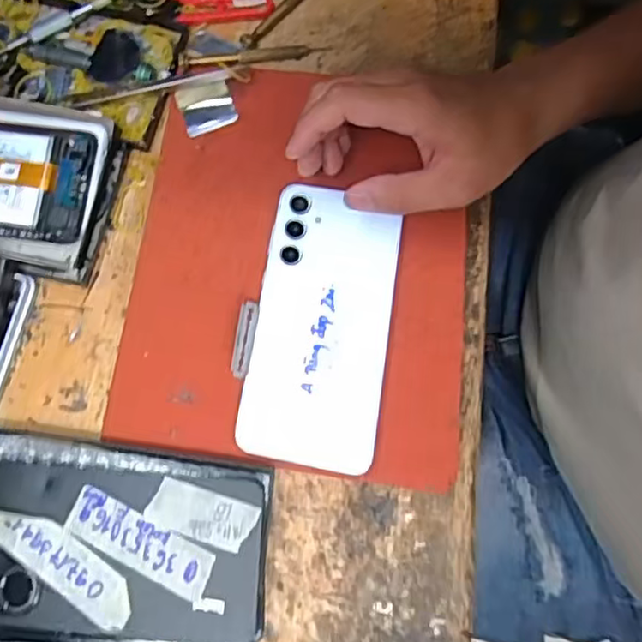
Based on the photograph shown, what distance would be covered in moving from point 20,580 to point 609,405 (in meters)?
0.324

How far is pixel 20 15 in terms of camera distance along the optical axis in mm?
410

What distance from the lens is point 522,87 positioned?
1.192 feet

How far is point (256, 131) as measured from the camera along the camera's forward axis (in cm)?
41.1

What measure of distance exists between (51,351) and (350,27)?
29.5 cm

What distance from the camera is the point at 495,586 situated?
1.635 feet

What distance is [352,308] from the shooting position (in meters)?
0.390

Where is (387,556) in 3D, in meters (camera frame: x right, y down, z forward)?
(0.033, 0.119, 0.387)

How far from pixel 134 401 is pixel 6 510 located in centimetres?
8.3

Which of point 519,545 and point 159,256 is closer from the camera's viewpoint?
point 159,256

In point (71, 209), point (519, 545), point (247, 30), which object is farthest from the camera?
point (519, 545)

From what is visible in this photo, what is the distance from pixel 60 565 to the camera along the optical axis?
35.6cm

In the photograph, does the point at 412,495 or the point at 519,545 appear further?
the point at 519,545

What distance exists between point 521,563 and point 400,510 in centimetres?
14.6

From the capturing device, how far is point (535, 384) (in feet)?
1.621

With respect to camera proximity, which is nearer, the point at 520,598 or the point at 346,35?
the point at 346,35

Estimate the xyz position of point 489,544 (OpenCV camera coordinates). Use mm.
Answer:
(110, 141, 492)

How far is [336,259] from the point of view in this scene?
15.44 inches

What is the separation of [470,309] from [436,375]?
0.045 metres

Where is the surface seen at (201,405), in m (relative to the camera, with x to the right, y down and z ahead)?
(-0.071, 0.045, 0.390)

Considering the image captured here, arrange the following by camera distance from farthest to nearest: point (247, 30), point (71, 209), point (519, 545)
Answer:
point (519, 545) > point (247, 30) > point (71, 209)

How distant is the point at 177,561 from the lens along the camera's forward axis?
14.17 inches

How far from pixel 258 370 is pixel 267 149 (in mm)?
140
